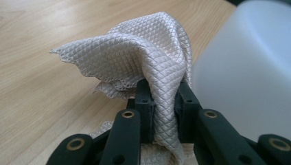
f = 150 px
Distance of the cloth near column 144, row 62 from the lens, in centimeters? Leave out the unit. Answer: 8.7
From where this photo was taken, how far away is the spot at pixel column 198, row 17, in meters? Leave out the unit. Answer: 0.304
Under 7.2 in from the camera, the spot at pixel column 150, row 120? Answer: Yes.
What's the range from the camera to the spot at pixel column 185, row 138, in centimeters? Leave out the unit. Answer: 7.9
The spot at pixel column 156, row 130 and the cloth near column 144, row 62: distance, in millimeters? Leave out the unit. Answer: 39
